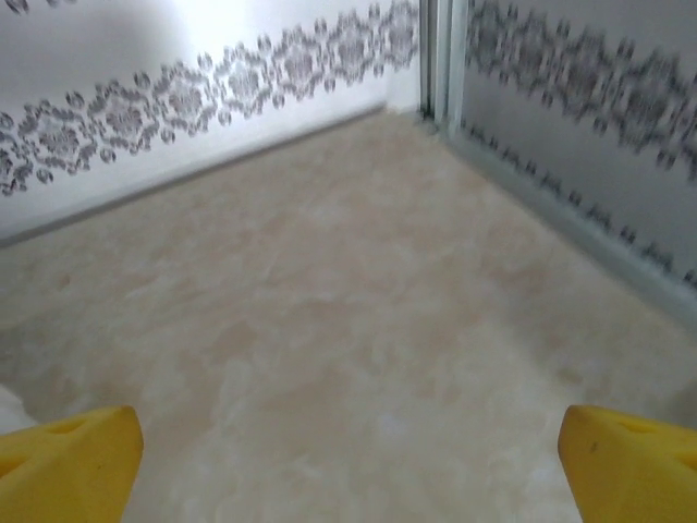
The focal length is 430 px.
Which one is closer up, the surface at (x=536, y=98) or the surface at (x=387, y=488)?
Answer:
The surface at (x=387, y=488)
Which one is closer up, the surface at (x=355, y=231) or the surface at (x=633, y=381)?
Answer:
The surface at (x=633, y=381)
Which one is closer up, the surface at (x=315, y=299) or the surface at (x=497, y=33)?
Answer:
The surface at (x=315, y=299)
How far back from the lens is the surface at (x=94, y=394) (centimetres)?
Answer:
28.0 cm
